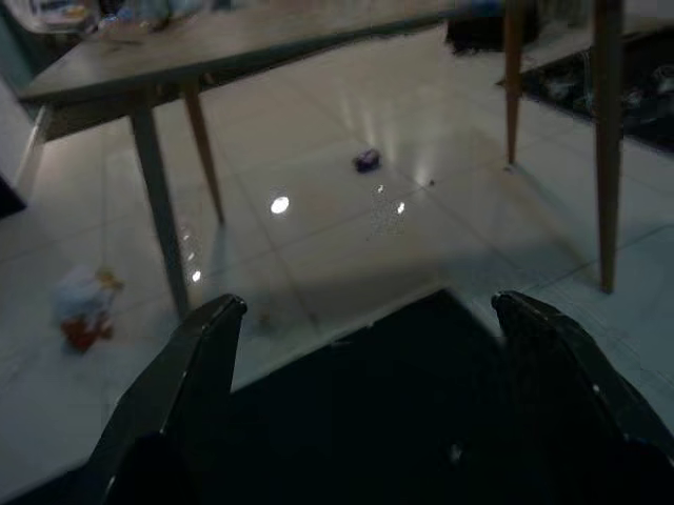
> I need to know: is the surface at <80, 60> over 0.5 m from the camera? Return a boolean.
true
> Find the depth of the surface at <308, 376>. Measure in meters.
0.942
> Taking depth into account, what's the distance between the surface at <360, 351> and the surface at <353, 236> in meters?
0.400
